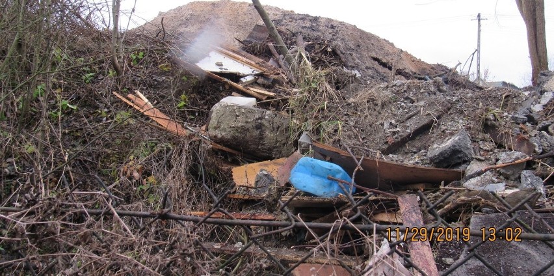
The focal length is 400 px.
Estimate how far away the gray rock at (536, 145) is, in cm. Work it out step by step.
Opposite edges: (532, 136), (540, 153)
True size ≈ 14.6 cm
Size in the image = √((540 − 532)² + (153 − 136)²) = 19 px
Depth = focal length × true size ÷ size in the image = 400 × 14.6 ÷ 19 = 307.4 cm
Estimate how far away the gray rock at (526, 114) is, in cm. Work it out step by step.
Opposite edges: (520, 107), (536, 121)
True size ≈ 19.3 cm
Size in the image = √((536 − 520)² + (121 − 107)²) = 21 px
Depth = focal length × true size ÷ size in the image = 400 × 19.3 ÷ 21 = 367.6 cm
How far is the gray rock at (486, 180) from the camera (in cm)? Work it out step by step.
Opposite edges: (463, 183), (505, 188)
True size ≈ 30.1 cm
Size in the image = √((505 − 463)² + (188 − 183)²) = 42 px
Depth = focal length × true size ÷ size in the image = 400 × 30.1 ÷ 42 = 286.7 cm
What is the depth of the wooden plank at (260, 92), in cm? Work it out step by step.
Opposite edges: (247, 87), (275, 96)
True size ≈ 38.0 cm
Size in the image = √((275 − 247)² + (96 − 87)²) = 29 px
Depth = focal length × true size ÷ size in the image = 400 × 38.0 ÷ 29 = 524.1 cm
